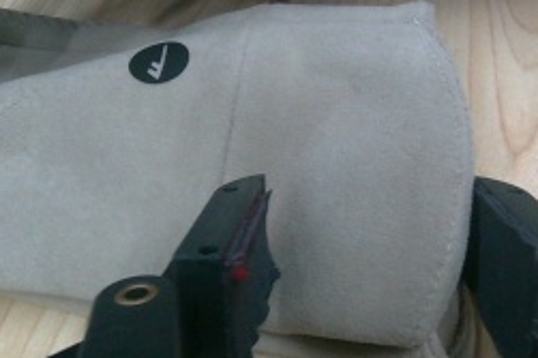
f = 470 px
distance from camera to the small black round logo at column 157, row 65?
0.10 m
